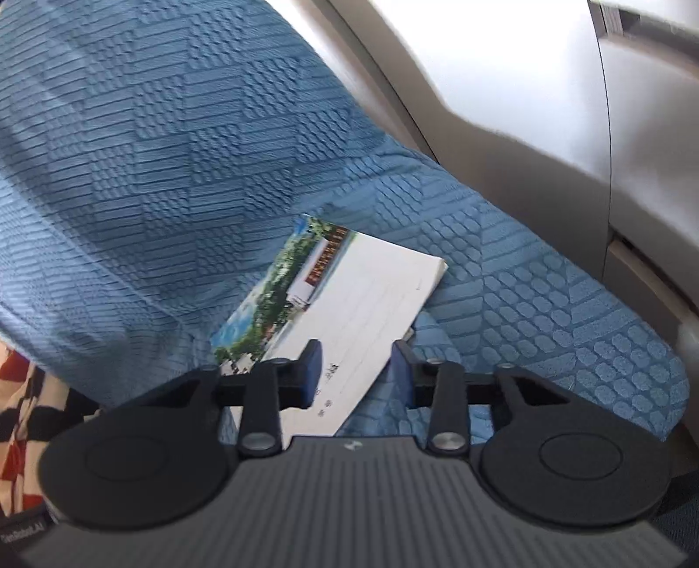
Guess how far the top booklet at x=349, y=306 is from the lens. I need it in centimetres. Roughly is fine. 24 centimetres.
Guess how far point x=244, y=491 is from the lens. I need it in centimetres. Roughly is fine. 4 centimetres.
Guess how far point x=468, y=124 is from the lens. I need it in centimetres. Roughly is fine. 31 centimetres.
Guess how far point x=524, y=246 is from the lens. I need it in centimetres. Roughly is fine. 19 centimetres.
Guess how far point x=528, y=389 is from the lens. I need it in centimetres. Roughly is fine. 7 centimetres.
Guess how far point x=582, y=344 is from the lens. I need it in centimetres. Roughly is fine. 14 centimetres.
